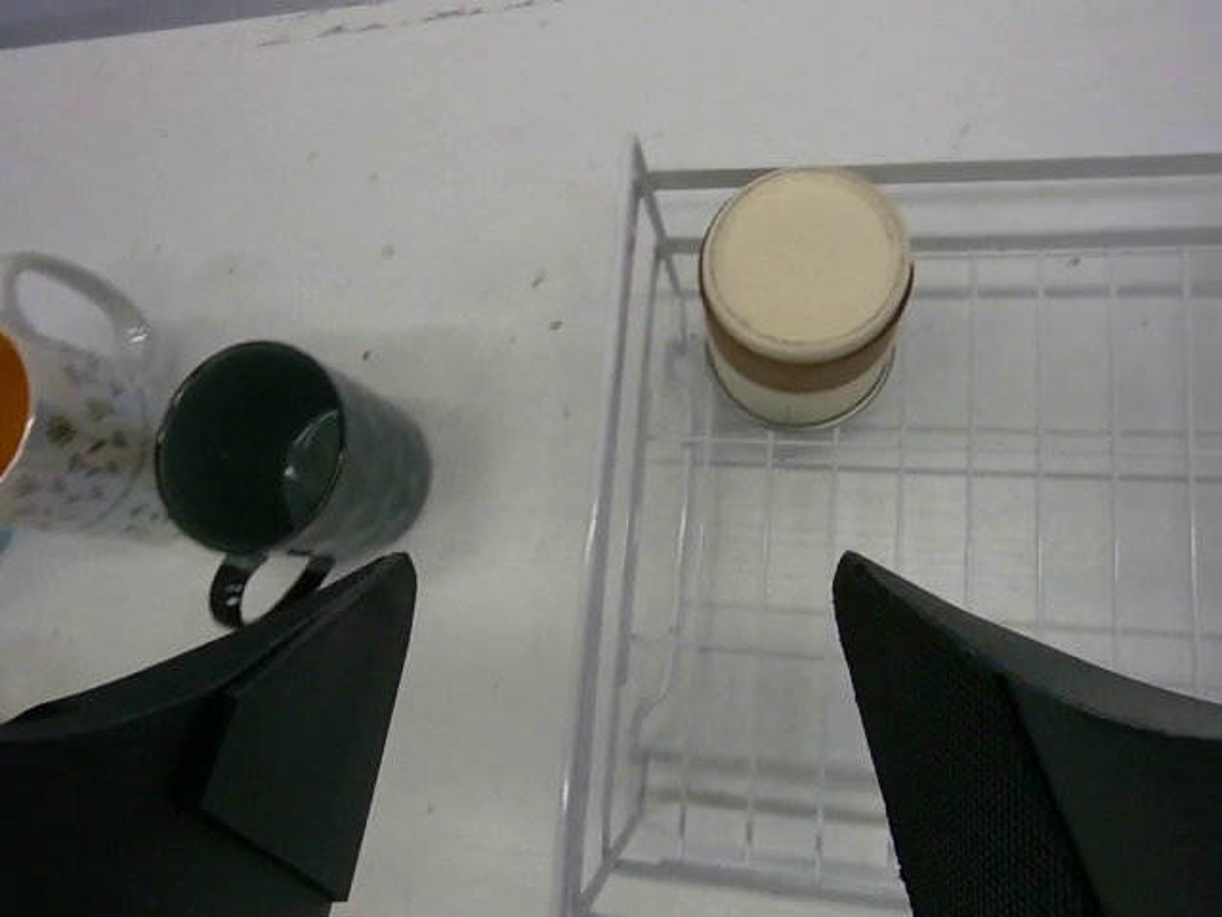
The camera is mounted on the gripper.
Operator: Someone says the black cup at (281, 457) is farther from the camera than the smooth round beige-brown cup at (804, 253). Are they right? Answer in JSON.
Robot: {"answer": "yes"}
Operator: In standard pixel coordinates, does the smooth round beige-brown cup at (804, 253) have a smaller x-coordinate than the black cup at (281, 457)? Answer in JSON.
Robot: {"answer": "no"}
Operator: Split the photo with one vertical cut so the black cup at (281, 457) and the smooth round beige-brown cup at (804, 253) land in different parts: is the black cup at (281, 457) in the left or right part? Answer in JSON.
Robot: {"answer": "left"}
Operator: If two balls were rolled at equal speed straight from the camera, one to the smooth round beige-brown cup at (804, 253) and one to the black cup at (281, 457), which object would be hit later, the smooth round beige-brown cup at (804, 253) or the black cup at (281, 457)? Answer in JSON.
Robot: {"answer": "the black cup"}
